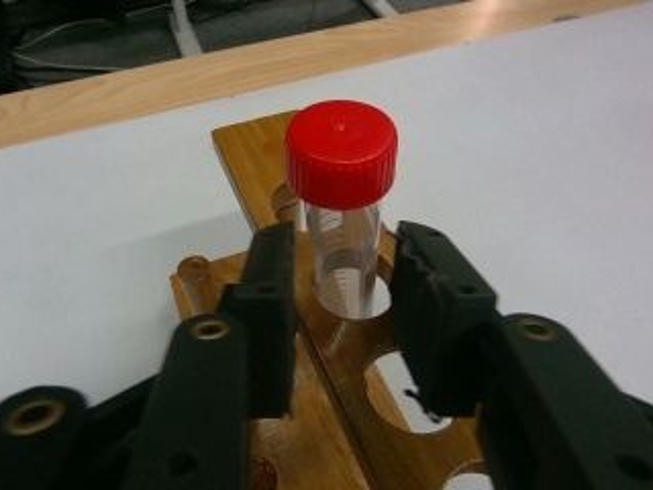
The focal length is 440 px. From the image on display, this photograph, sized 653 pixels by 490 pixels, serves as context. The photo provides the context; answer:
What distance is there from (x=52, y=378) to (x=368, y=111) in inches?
7.08

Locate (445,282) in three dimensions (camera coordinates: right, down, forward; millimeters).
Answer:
(21, 7, 78)

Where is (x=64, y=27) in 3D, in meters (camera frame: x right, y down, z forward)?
(-0.959, -0.795, 1.562)

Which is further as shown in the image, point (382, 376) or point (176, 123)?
point (176, 123)

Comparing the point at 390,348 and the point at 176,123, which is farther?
the point at 176,123

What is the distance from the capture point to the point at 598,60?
0.359 m

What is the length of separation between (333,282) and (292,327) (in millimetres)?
13

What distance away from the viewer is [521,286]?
222 mm

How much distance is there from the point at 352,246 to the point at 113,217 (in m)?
0.195

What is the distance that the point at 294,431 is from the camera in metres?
0.159

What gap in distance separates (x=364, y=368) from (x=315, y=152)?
0.044 metres

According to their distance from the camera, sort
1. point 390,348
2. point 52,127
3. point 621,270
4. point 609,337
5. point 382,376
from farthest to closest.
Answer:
point 52,127 → point 621,270 → point 609,337 → point 382,376 → point 390,348

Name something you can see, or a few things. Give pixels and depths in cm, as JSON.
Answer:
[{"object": "red-capped tube", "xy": [341, 217], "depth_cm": 7.4}, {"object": "wooden rack", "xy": [331, 348], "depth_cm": 9.2}]

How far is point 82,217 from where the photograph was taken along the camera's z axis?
233 millimetres

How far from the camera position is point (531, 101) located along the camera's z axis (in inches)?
12.59

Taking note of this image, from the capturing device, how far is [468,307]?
0.074 metres

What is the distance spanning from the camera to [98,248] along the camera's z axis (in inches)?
8.71

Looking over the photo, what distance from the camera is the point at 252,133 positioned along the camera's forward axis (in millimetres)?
151
